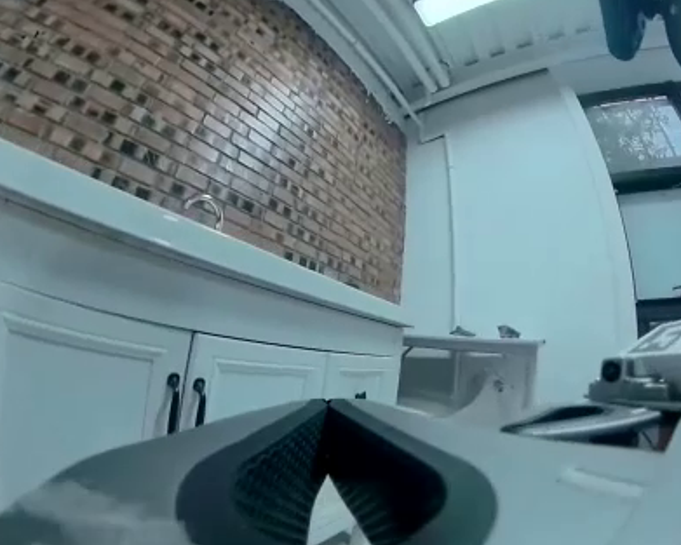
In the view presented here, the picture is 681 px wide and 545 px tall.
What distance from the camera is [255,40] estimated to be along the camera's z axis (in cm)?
95.6

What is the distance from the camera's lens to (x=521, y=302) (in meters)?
1.30

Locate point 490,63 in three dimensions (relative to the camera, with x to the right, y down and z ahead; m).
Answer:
(1.260, -1.673, 1.647)

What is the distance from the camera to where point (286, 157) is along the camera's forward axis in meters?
1.08

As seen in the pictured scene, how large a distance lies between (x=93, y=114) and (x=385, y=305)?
40.26 inches

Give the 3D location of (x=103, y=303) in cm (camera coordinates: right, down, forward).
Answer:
(-29.2, 4.2, 25.1)

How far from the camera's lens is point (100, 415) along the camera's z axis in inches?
9.08

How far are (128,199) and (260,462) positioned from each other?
0.33 meters

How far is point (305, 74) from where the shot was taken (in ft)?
3.96

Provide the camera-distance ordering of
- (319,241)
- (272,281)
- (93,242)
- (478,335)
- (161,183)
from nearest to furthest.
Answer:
(93,242)
(272,281)
(161,183)
(319,241)
(478,335)

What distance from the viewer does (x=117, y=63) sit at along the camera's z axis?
53.1cm

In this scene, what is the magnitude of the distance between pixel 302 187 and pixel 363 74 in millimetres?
1233

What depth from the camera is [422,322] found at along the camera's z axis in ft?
5.34

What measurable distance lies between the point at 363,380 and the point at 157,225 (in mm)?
583

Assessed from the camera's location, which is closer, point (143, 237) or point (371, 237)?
point (143, 237)

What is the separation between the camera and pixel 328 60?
1.37m

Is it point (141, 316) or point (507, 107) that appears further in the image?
point (507, 107)

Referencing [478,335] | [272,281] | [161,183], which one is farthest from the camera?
[478,335]

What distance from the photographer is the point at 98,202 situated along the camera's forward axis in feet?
0.73

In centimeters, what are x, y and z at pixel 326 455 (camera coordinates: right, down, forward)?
(-0.5, 7.8, 10.0)

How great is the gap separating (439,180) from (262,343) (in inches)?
71.84

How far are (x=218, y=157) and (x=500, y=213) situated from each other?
62.09 inches
